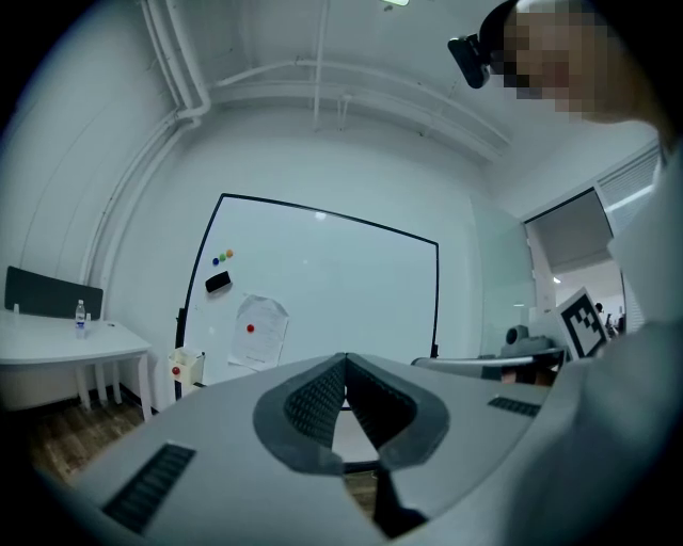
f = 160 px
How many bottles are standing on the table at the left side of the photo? One bottle.
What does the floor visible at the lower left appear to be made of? Wood or wood-effect planks.
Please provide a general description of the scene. The photo shows a white-walled room with exposed pipes near the ceiling and a large black-framed whiteboard in front of the camera. A dark gripper is visible at the bottom, and a table stands on the left. A person wearing a head-mounted device is partly visible on the right, with the face pixelated.
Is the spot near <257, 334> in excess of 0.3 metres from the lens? Yes.
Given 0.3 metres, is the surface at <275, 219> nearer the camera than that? No.
